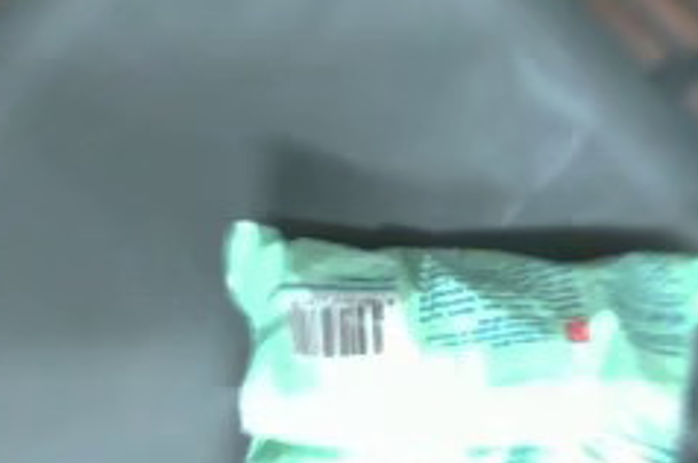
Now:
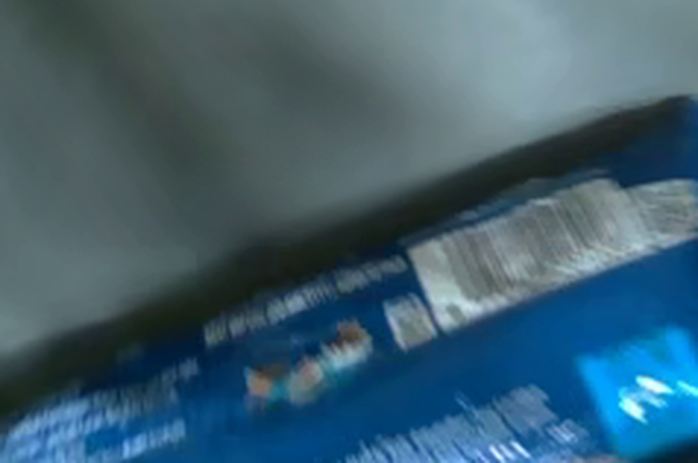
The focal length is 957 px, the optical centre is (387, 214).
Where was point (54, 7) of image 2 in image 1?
out of view
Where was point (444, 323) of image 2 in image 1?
out of view
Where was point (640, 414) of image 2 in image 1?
out of view
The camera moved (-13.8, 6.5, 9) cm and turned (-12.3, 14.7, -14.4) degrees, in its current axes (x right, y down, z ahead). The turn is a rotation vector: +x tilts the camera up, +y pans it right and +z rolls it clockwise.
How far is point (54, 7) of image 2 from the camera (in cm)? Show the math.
In image 1: out of view, so can't triangulate
Depth by eye ≈ 15.3 cm
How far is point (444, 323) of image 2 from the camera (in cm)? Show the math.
In image 1: out of view, so can't triangulate
Depth by eye ≈ 15.3 cm
